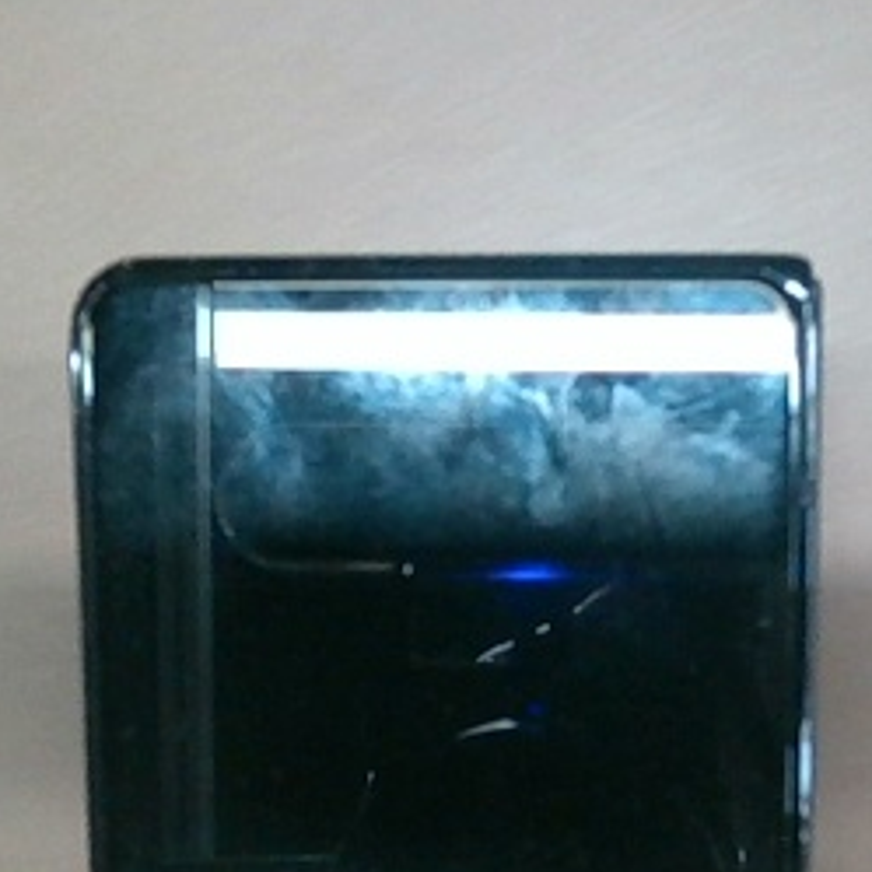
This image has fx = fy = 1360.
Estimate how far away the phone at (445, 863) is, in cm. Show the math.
Actual size ≈ 6.6 cm
Edge pixels: (96, 865), (803, 861)
Apparent size = √((803 - 96)² + (865 - 861)²) = 707 px
Distance from the camera = focal length × actual size / apparent size = 1360 × 6.6 / 707 = 12.7 cm
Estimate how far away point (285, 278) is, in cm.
11.8
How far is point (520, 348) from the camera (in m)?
0.12
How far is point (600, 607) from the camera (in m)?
0.12
